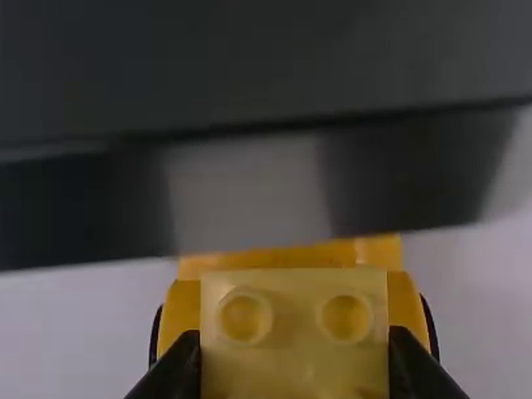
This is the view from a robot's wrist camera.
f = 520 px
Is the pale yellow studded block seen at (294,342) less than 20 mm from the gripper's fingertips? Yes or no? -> yes
